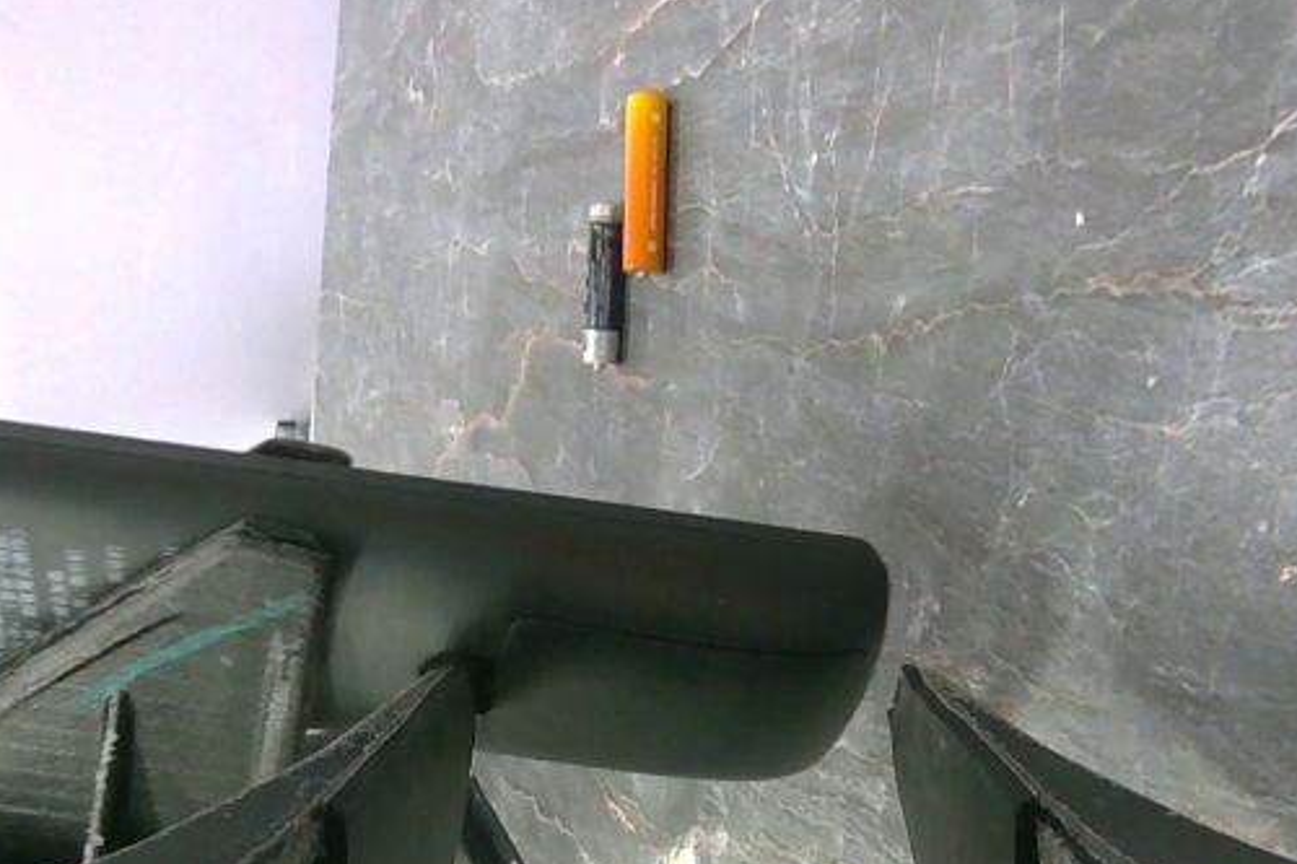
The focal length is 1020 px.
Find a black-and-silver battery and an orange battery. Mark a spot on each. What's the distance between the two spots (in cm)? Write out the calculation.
Black-and-silver battery: at (608, 286), depth ≈ 27.1 cm
Orange battery: at (649, 110), depth ≈ 24.6 cm
Difference in the image plane ≈ 3.8 cm
Depth difference = 27.1 - 24.6 = 2.5 cm
Total distance = √(difference in the image plane² + depth difference²) = √(3.8² + 2.5²) = 4.5 cm
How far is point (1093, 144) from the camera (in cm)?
15.5
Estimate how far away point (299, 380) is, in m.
0.63
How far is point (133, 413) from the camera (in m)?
0.59
